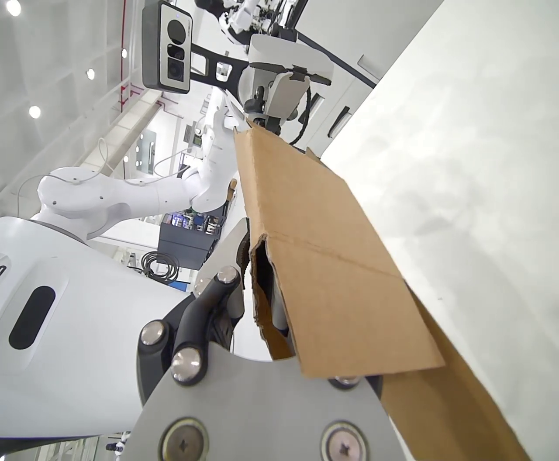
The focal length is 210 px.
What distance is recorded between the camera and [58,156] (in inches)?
188.78

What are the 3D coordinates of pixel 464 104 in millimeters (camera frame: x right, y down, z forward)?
(296, -187, 290)

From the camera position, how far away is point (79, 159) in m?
5.35

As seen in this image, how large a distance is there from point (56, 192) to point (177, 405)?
47.3 centimetres

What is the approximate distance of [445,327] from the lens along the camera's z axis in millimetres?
247

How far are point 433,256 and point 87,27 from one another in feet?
24.59

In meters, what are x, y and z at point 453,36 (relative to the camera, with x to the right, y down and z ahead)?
(0.325, -0.337, 0.323)

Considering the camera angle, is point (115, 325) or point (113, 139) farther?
point (113, 139)

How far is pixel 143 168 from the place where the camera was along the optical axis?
627.2 centimetres

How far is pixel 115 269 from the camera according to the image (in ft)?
1.04

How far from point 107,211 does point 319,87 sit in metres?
0.75

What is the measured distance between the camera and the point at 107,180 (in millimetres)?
405

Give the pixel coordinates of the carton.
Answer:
(315, 261)

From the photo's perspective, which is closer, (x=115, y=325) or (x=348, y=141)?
(x=115, y=325)

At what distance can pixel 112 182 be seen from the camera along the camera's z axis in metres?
0.41

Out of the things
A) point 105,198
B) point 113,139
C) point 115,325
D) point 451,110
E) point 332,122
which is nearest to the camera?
point 115,325

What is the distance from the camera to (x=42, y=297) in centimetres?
22.9

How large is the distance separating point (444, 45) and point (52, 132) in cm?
695.8
